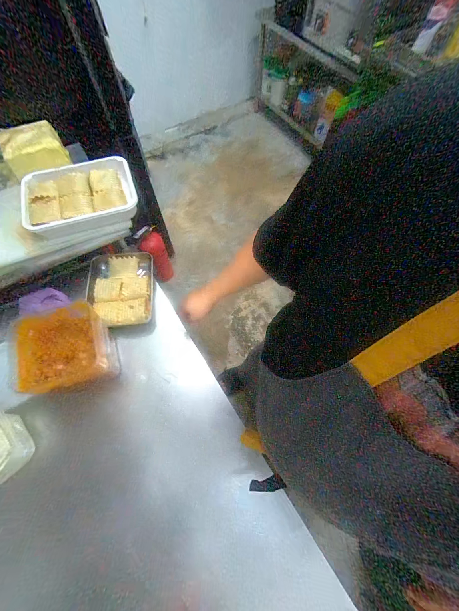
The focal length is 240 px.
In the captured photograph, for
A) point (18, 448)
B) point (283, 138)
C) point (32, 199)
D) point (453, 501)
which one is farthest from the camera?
point (283, 138)

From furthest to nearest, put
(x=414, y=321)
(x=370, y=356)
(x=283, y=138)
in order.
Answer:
(x=283, y=138)
(x=370, y=356)
(x=414, y=321)

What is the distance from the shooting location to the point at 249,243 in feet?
5.592

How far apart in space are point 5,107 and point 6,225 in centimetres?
36.9

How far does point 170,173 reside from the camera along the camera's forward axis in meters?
1.778

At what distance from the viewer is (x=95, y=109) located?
2.617 ft

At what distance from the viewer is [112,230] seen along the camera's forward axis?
2.292 ft

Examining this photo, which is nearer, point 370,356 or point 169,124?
point 370,356

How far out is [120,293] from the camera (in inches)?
28.15

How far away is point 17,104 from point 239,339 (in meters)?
1.264

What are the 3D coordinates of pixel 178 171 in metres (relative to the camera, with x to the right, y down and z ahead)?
(-0.375, -0.997, 1.789)

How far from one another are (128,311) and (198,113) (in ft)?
6.129

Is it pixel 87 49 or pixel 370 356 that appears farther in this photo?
pixel 87 49

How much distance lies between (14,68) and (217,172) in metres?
1.368

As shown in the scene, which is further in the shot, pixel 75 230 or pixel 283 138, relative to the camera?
pixel 283 138

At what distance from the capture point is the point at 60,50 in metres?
0.651

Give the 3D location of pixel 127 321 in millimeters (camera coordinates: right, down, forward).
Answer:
(-287, 45, 680)

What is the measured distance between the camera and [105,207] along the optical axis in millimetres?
673

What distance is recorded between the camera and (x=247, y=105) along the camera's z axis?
1824 mm

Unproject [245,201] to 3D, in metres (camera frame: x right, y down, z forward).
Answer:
(0.117, -0.755, 1.743)

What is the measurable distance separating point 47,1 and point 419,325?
1.009m

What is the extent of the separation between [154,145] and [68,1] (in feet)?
4.383

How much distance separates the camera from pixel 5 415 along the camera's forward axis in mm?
568
